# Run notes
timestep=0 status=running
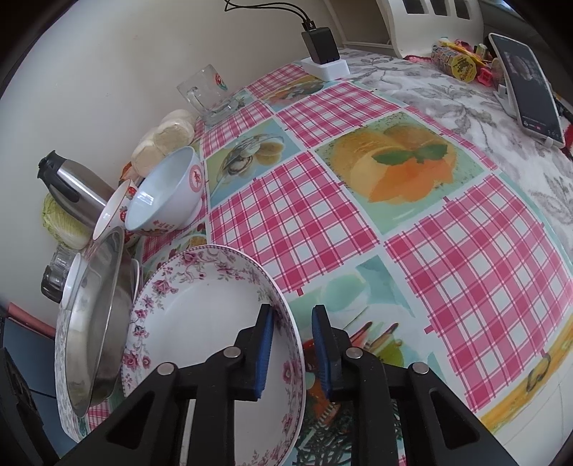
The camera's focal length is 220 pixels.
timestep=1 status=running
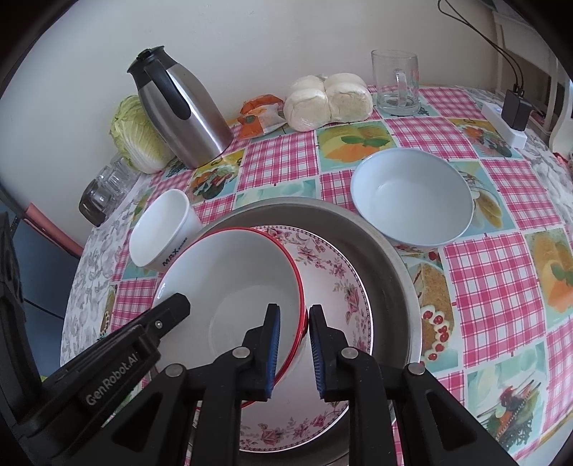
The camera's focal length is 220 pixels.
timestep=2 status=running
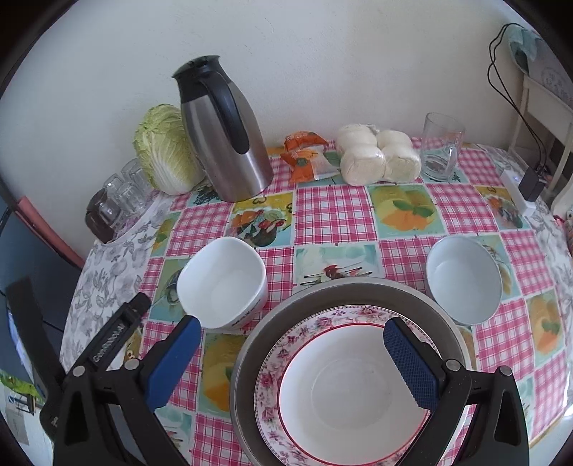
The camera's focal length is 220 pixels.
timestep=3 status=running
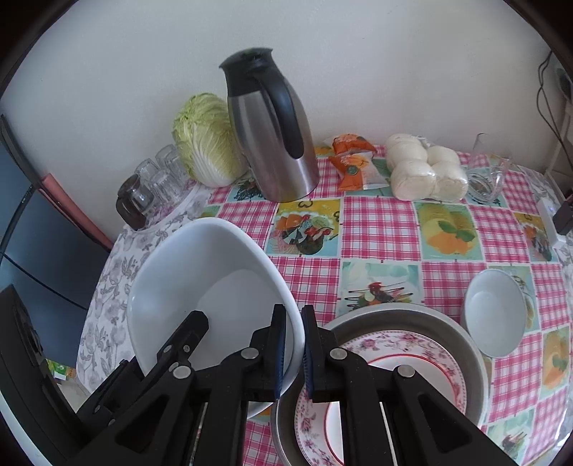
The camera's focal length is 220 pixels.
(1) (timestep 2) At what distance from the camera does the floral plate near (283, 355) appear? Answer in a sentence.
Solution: The depth is 20 cm.
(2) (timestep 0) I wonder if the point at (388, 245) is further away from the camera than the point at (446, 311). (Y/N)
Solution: Y
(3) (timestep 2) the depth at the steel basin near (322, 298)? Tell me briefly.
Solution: Approximately 22 cm.
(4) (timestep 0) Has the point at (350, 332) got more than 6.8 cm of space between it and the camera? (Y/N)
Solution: Y
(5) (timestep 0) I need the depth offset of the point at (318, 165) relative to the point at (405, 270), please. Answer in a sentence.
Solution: It's 7 cm deeper.
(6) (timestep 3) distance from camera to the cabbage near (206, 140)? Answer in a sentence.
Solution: The cabbage near (206, 140) sits about 34 cm away.
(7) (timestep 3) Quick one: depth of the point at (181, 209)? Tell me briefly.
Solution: 47 cm.
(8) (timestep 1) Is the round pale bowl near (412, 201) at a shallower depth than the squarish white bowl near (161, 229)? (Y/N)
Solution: Y
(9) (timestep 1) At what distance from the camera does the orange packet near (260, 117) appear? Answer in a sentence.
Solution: The camera is 34 cm from the orange packet near (260, 117).
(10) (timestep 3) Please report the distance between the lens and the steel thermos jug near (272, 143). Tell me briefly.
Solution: Depth: 31 cm.
